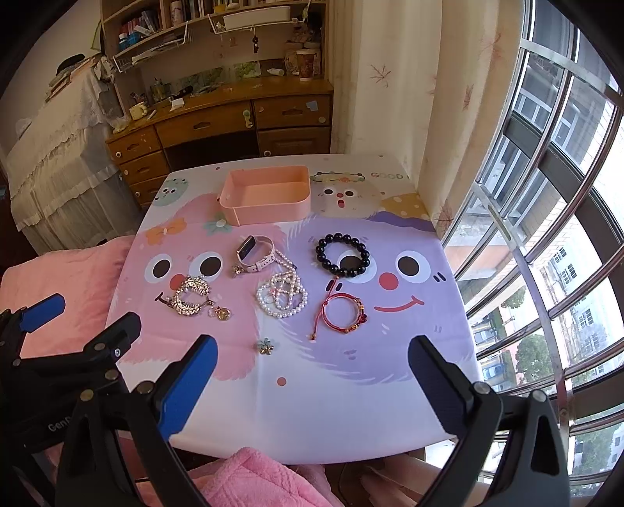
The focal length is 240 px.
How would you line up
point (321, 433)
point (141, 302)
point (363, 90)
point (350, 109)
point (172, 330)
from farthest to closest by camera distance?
point (350, 109) → point (363, 90) → point (141, 302) → point (172, 330) → point (321, 433)

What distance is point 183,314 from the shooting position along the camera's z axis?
1.135 feet

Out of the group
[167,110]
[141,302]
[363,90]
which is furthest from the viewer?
[167,110]

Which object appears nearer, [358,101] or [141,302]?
[141,302]

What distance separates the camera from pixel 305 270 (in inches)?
15.39

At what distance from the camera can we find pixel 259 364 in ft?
1.014

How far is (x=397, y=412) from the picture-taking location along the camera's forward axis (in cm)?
26.7

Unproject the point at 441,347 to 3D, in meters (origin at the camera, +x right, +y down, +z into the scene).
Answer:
(0.195, 0.120, 0.312)

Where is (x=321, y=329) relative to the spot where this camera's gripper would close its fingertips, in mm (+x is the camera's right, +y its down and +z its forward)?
(11, 51, 207)

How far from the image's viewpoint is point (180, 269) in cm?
39.6

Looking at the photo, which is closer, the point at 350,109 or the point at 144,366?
the point at 144,366

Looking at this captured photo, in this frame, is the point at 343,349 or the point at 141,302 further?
the point at 141,302

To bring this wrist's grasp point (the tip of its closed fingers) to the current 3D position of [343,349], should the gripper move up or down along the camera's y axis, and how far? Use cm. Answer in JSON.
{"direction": "down", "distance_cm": 7.6}

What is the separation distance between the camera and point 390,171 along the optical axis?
21.58 inches

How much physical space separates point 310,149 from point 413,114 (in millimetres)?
711

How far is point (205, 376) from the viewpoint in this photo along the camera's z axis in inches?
3.82

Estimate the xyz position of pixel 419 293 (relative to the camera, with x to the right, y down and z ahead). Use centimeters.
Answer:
(17.4, 4.0, 36.3)

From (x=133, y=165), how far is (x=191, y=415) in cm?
130.1

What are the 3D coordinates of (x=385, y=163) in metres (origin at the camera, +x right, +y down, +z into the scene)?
(0.192, -0.278, 0.568)

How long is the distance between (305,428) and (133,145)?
1.356m

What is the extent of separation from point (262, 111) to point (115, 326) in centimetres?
103.6

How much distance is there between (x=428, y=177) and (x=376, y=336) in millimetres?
330

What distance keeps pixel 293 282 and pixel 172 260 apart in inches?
9.87

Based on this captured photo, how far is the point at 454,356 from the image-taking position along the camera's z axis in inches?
11.90

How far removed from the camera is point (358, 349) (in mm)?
319

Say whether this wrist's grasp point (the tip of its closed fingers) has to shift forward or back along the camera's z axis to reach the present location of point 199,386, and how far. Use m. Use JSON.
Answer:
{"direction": "back", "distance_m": 0.040}

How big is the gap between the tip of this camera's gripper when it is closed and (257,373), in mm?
218
